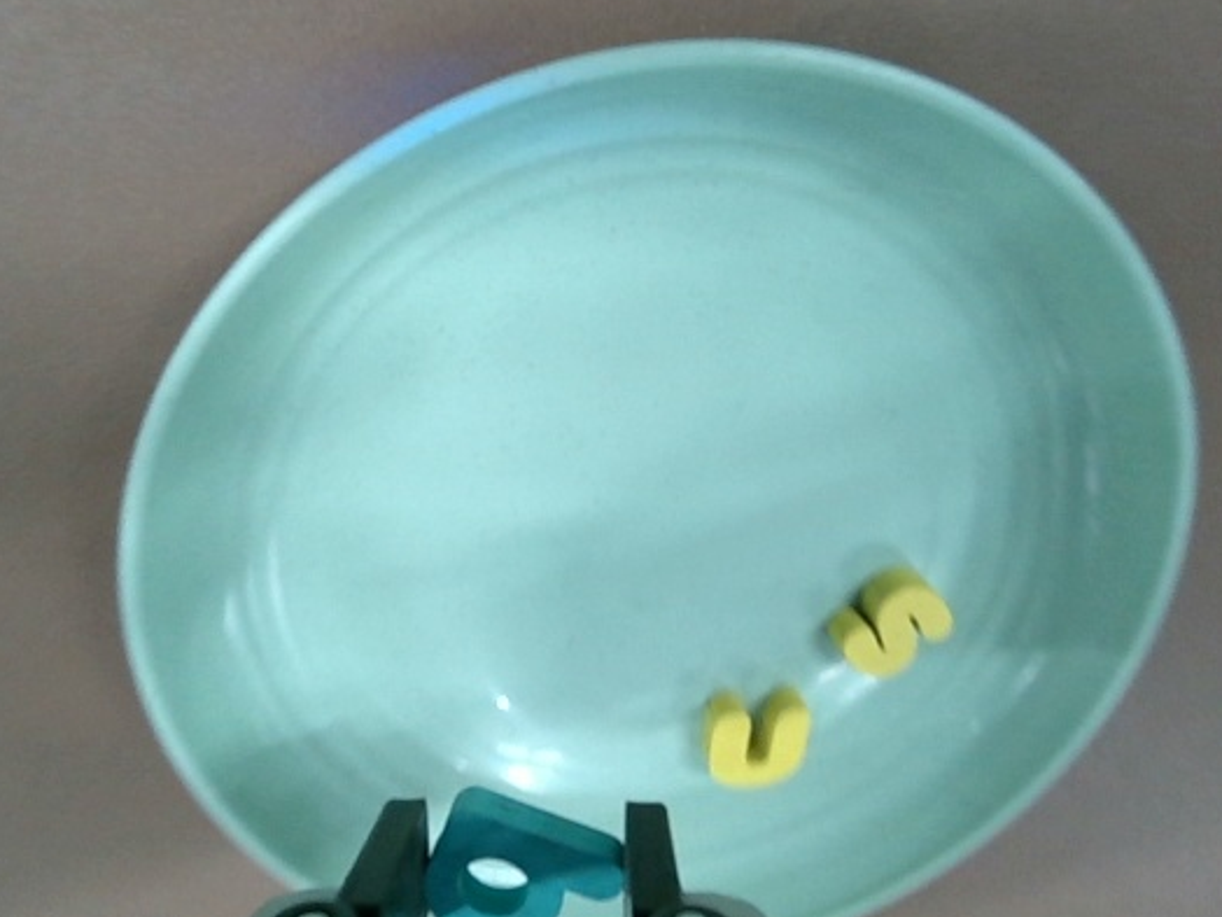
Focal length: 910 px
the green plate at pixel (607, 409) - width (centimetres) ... 19.0
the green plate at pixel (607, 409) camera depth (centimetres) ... 17.2
